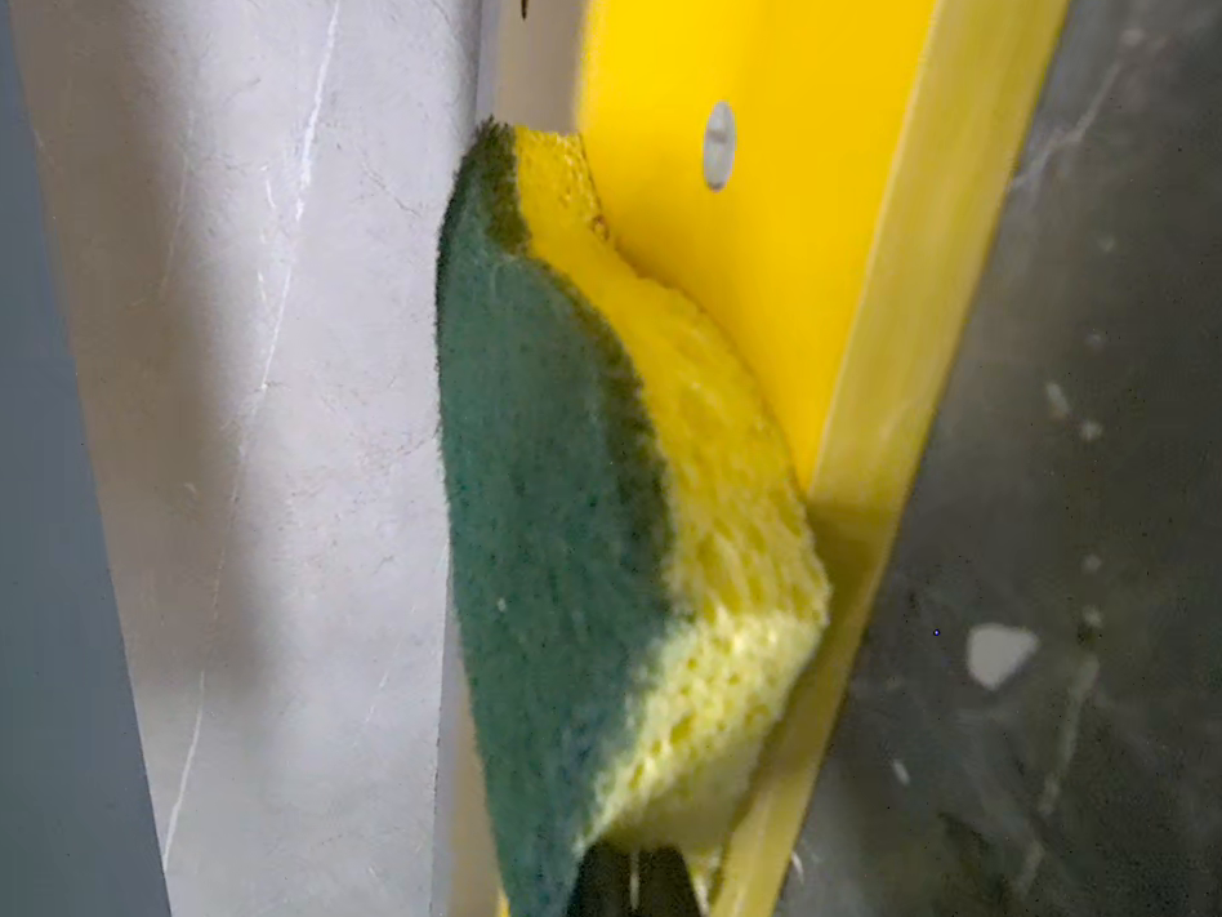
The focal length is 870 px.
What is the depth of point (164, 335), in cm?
43.0
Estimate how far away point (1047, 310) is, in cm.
7.2
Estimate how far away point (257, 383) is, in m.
0.456
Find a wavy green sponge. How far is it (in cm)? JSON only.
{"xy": [637, 573], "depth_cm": 8.1}
